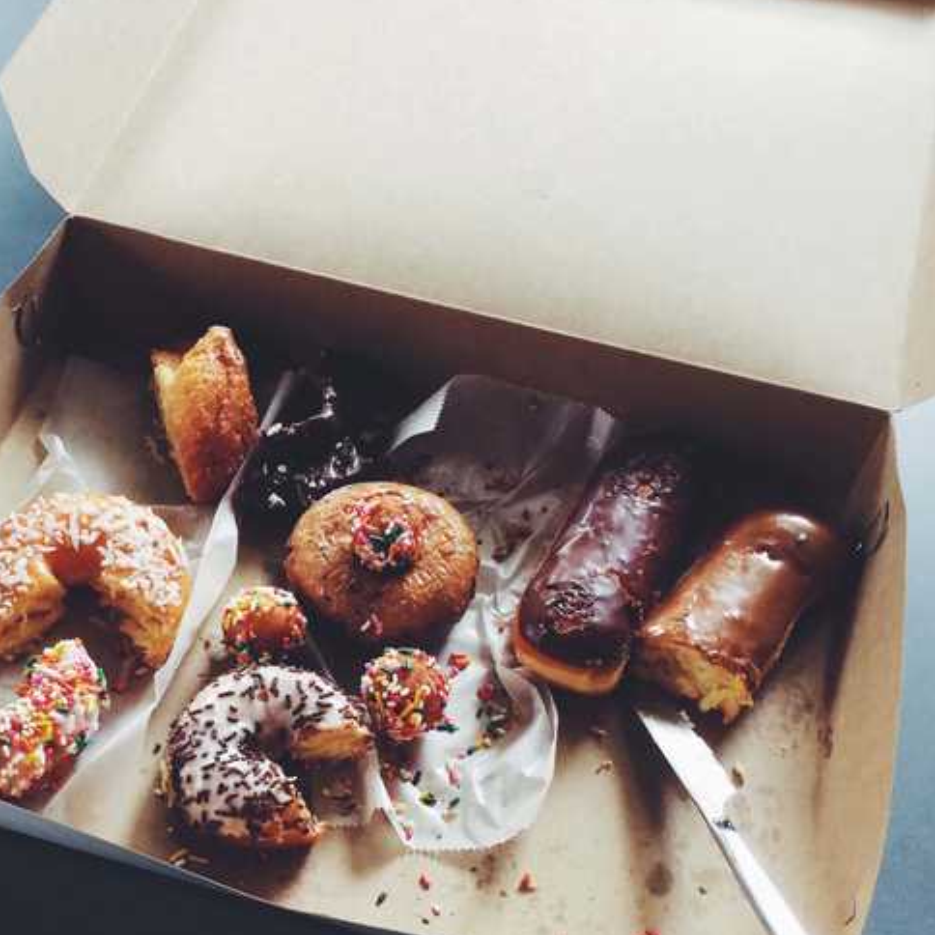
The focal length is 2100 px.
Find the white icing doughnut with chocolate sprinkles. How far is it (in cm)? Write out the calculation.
Pixel: (252, 750)
Edge pixels: (180, 818), (339, 688)
Apparent span = √((339 − 180)² + (818 − 688)²) = 205 px
Physical span ≈ 8.2 cm
Distance from the camera = focal length × physical span ÷ apparent span = 2100 × 8.2 ÷ 205 = 84.0 cm
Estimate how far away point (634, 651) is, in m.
0.886
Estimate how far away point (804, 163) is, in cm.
94.8
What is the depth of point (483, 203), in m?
0.942
